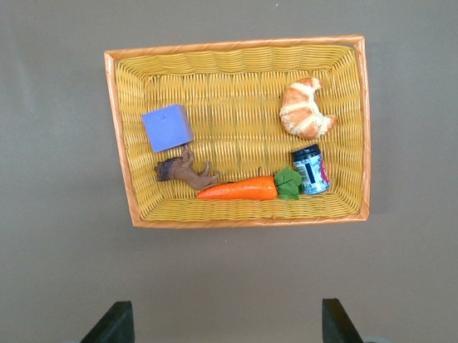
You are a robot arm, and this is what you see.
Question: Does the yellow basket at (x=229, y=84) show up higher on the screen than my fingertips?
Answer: Yes.

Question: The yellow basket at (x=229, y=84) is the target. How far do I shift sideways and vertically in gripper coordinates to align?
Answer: Go 2.2 cm to the left and 18.8 cm up.

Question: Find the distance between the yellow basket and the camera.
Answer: I'd say 54.1 cm.

